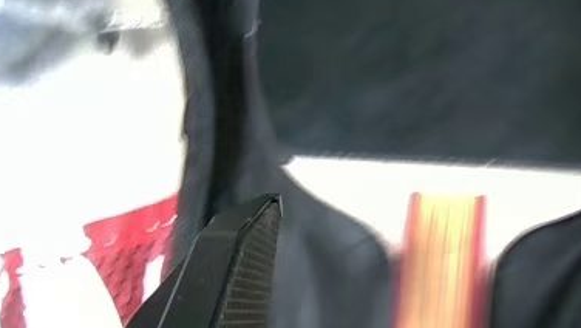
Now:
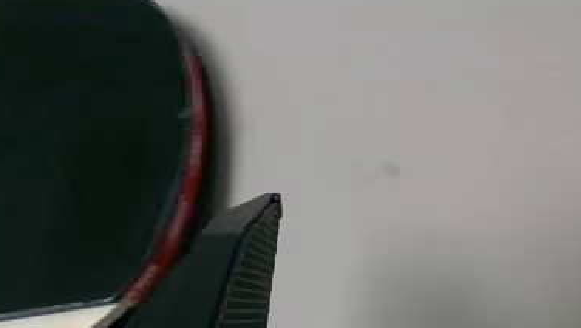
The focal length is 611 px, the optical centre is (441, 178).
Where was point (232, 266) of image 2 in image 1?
on the gripper
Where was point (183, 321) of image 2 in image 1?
on the gripper
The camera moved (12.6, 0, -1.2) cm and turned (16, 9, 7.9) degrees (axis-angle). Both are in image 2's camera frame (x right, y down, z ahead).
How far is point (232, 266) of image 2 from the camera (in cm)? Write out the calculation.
Match in image 1: it moves with the camera, so can't triangulate
Depth by eye ≈ 9.5 cm
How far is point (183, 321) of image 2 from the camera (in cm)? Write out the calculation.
Match in image 1: it moves with the camera, so can't triangulate
Depth by eye ≈ 8.4 cm
